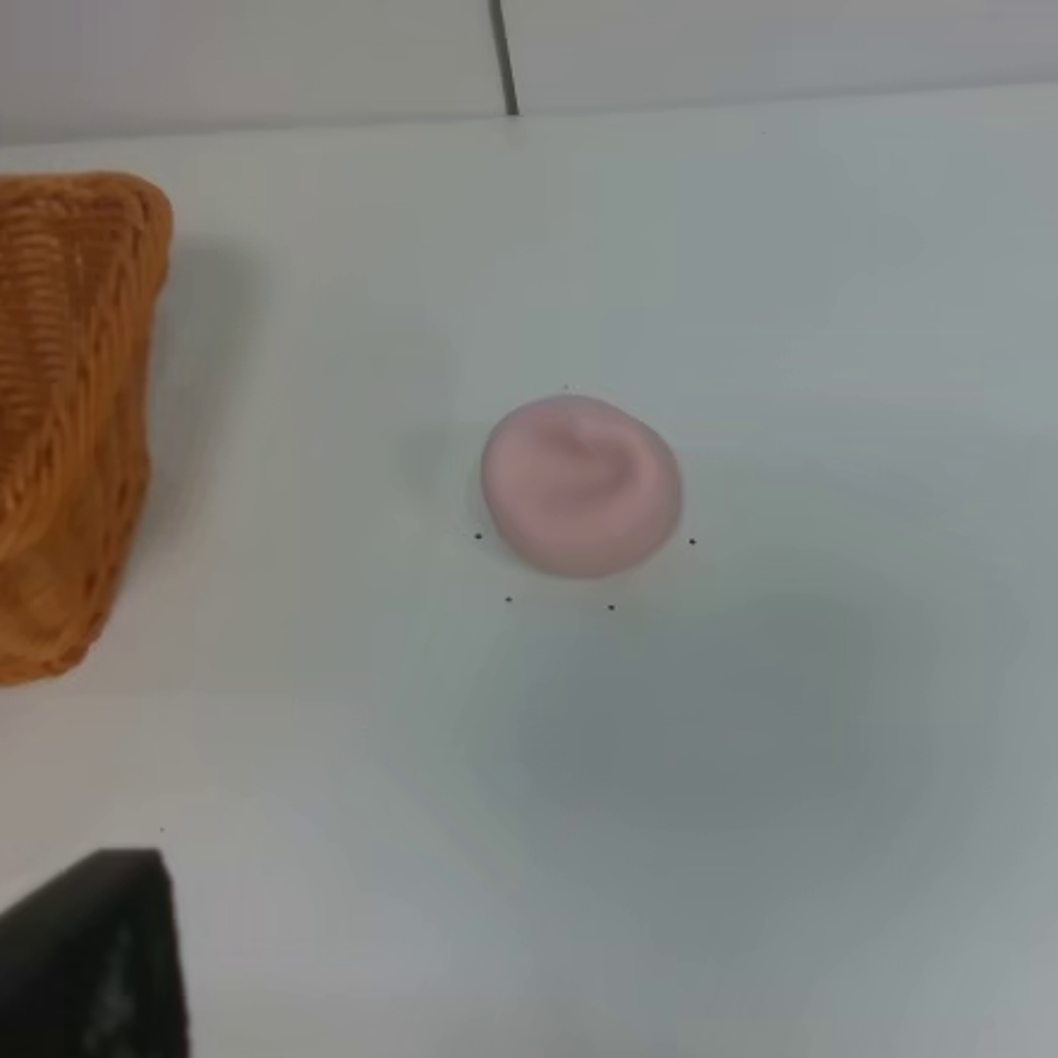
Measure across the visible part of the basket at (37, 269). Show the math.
Actual size ≈ 17.2 cm
Edge pixels: (41, 178), (41, 676)
Size in the image = 676 − 178 = 498 px
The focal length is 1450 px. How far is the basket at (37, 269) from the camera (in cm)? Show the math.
Distance = focal length × actual size ÷ size in the image = 1450 × 17.2 ÷ 498 = 50.1 cm
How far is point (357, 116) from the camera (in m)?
0.698
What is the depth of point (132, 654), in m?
0.478
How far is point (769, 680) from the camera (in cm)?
46.4
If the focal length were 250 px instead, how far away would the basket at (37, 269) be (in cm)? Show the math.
Distance = focal length × actual size ÷ size in the image = 250 × 17.2 ÷ 498 = 8.6 cm
